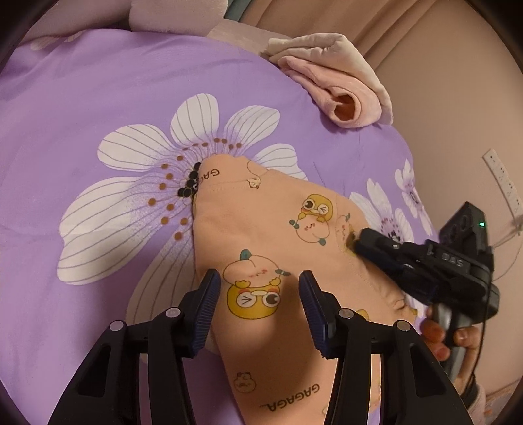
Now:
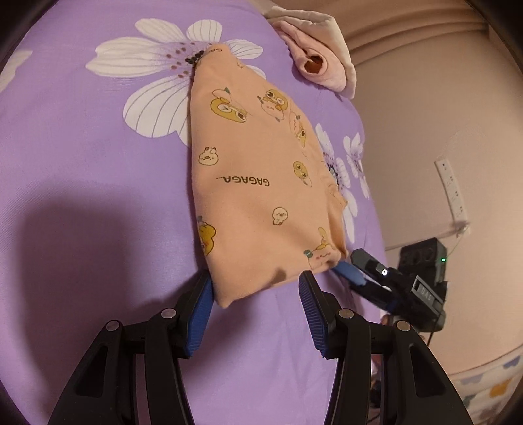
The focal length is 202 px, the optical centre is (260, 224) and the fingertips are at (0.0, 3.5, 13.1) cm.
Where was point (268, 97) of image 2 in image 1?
[306, 209]
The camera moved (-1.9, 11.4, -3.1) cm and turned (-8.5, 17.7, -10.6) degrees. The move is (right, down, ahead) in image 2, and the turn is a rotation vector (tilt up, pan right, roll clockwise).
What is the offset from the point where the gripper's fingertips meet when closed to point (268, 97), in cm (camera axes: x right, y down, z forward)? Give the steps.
Same point in image 1: (306, 209)
Lens distortion: too large to triangulate
Estimated depth ≈ 20.5 cm
Right of the camera ≈ 0.9 cm
Down from the camera ≈ -15.1 cm
Offset = (right, down, depth) - fingertips = (0.9, -15.1, 20.5) - (0.0, 3.5, 13.1) = (0.9, -18.6, 7.4) cm
Would the fingertips close on that exact spot? no
